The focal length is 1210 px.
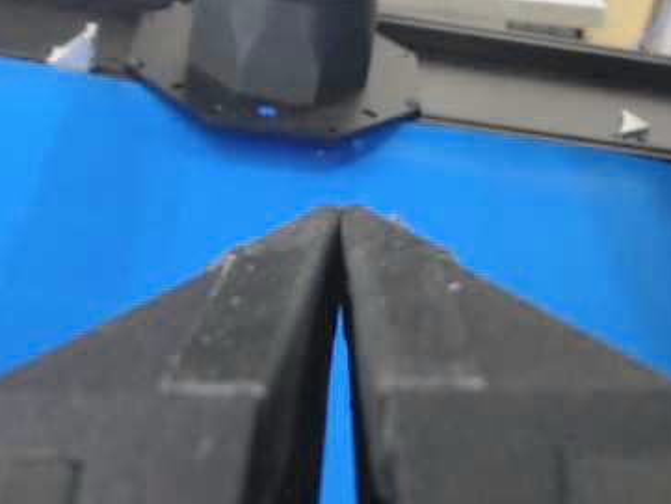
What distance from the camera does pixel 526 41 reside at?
91.4 centimetres

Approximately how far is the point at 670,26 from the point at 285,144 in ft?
5.956

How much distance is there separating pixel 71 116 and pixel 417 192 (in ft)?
0.696

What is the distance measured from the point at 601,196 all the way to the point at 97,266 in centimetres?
33.4

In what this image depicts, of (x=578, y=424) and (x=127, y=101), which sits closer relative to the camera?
(x=578, y=424)

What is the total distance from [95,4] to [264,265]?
78.6 cm

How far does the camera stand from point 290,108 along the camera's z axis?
2.452 feet

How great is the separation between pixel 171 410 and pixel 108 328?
0.020 metres

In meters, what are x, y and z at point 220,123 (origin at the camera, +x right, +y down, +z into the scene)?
(-0.069, -0.077, 0.720)

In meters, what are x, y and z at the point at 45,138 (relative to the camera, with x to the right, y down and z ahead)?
(-0.166, -0.065, 0.693)

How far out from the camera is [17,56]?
78.8 centimetres

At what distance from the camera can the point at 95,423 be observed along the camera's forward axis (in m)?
0.086

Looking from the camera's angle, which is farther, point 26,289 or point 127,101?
point 127,101

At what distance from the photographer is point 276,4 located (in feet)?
2.315

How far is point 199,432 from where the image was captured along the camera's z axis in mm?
85

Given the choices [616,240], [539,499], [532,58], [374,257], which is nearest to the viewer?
[539,499]

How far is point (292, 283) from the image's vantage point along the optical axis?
0.120 meters

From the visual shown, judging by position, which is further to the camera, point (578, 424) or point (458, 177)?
point (458, 177)

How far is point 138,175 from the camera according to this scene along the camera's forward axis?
2.236 feet

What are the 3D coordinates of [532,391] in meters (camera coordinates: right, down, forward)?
(0.015, 0.010, 0.091)

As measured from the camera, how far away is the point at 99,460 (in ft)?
0.268

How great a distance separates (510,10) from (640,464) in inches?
46.54

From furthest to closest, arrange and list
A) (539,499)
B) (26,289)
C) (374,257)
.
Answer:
(26,289) > (374,257) > (539,499)
